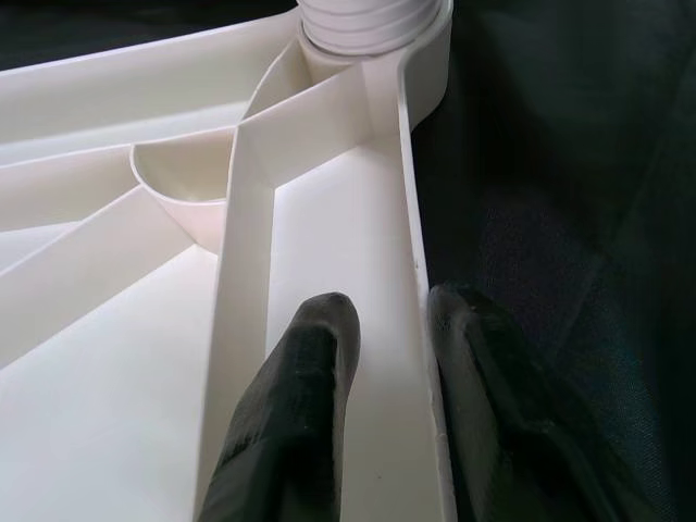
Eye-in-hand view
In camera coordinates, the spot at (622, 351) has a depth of 11.8 cm.
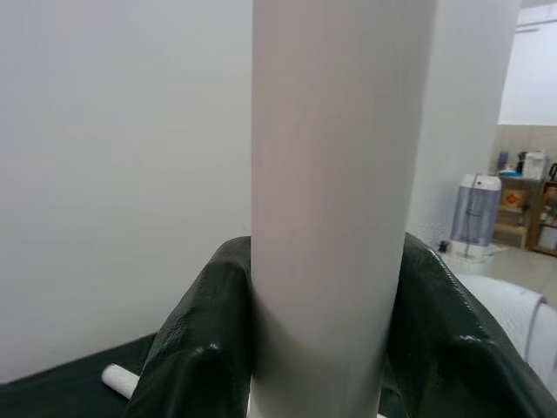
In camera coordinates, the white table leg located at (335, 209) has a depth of 5.9 cm.
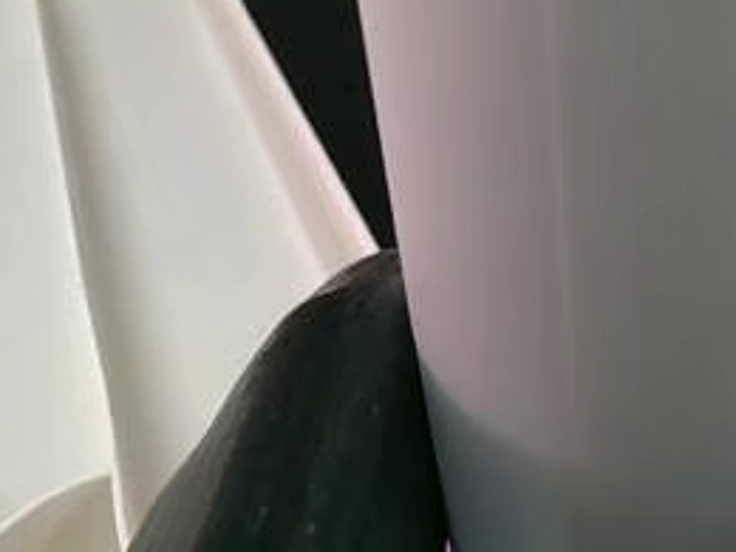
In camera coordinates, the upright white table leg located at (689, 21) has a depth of 5.2 cm.
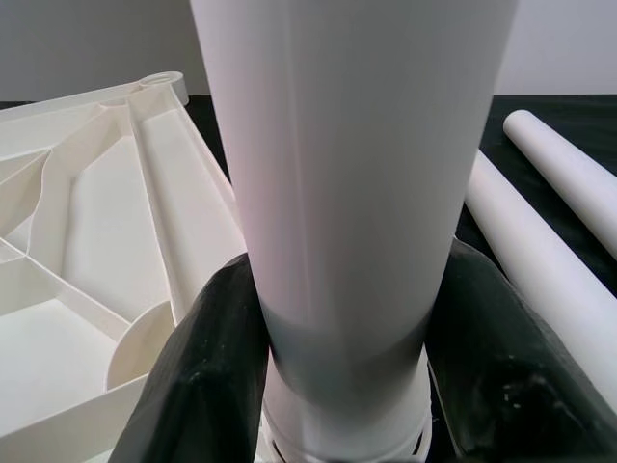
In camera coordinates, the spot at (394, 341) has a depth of 6.8 cm.
